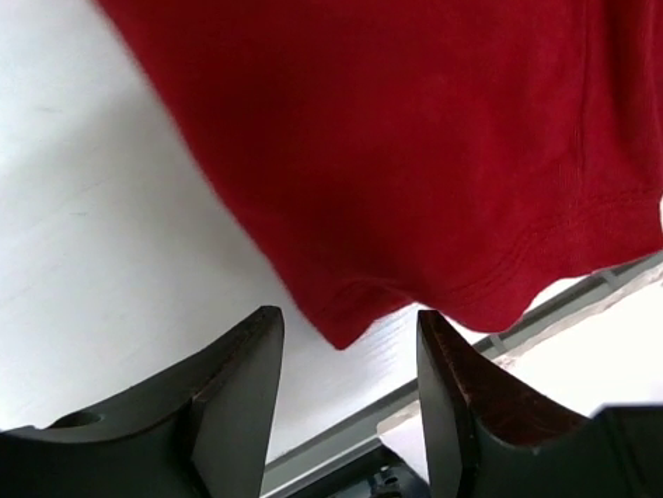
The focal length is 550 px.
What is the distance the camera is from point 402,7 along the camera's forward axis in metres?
0.107

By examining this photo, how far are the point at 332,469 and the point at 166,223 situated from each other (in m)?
0.153

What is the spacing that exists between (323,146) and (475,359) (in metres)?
0.056

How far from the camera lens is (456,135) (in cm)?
12.8

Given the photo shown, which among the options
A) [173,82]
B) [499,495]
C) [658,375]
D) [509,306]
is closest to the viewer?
[499,495]

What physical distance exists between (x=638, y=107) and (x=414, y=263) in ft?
0.219

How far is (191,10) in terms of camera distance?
0.101m

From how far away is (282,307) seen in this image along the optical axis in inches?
6.44

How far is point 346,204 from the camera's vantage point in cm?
13.0

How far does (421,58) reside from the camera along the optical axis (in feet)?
0.378

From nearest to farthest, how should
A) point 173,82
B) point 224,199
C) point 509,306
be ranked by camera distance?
1. point 173,82
2. point 224,199
3. point 509,306

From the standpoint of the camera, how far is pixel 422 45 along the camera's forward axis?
11.3 centimetres

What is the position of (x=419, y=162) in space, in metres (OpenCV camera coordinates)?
(0.021, -0.020, 0.128)

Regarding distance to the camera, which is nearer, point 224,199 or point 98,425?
point 98,425

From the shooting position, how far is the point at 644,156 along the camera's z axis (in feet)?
0.450

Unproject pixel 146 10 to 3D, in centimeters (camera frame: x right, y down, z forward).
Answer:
(-3.3, -4.2, 10.0)

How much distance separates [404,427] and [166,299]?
11.9 centimetres

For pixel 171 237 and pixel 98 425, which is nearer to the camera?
pixel 98 425

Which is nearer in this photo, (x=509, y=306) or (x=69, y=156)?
(x=69, y=156)

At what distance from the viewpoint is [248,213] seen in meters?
0.132

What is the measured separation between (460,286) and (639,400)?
0.187m

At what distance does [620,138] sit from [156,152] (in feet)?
0.370

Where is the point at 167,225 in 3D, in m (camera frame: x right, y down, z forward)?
(-0.039, -0.006, 0.134)
